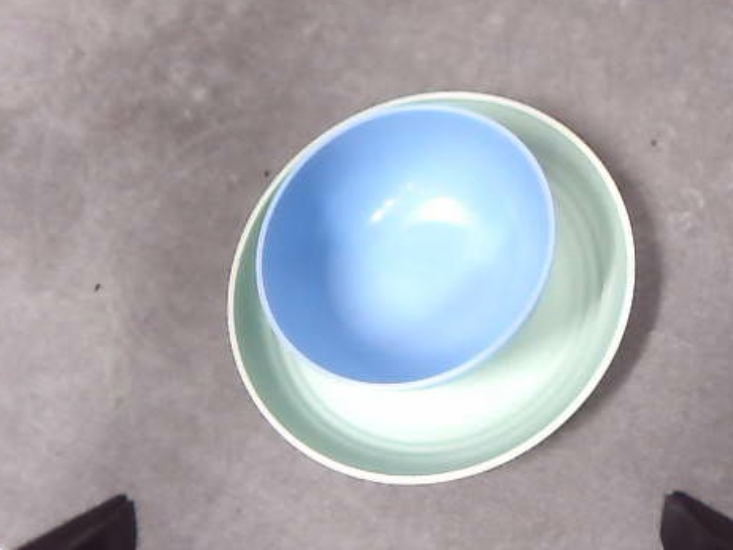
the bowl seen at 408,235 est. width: 0.14 metres.
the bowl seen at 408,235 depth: 0.38 metres.
